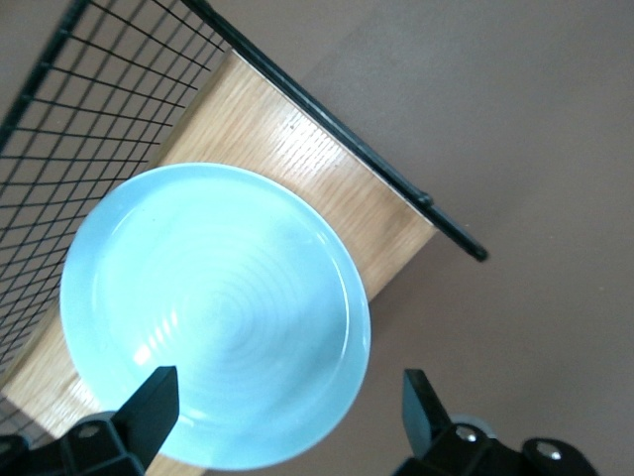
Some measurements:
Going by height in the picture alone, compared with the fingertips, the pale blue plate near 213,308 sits higher.
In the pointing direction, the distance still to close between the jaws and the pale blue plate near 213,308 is 0.072m.
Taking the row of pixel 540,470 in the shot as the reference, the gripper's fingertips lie above it.
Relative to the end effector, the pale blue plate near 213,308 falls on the left.
